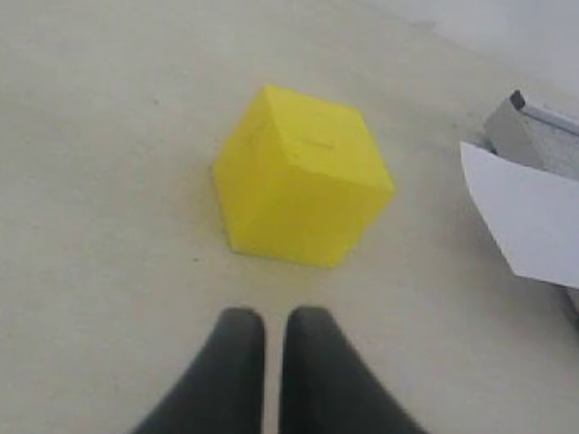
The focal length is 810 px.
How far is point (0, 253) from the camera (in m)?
0.328
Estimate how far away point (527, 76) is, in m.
0.779
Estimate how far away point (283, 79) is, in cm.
54.5
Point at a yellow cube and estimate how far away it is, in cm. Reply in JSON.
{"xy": [300, 177], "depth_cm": 36.5}
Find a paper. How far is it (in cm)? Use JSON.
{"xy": [563, 231], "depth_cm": 50.0}
